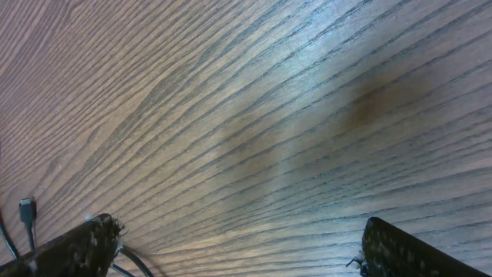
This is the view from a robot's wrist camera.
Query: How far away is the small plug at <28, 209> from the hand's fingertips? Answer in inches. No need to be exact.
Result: 12 in
